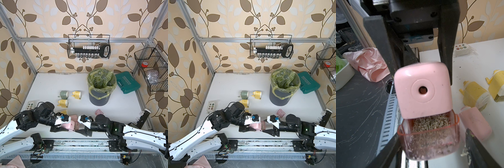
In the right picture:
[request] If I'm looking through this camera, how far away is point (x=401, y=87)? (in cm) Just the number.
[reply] 8.7
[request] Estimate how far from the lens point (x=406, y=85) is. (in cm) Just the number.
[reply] 8.6
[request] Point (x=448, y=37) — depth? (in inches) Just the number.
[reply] 3.6
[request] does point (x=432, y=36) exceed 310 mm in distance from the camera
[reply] Nope.
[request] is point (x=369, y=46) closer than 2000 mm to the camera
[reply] Yep.
